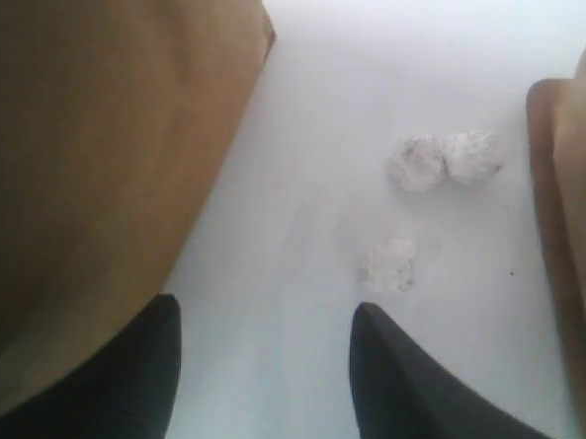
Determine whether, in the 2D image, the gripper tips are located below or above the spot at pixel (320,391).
above
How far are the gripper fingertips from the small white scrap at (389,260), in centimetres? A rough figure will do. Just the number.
5
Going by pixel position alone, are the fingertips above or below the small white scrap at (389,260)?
below
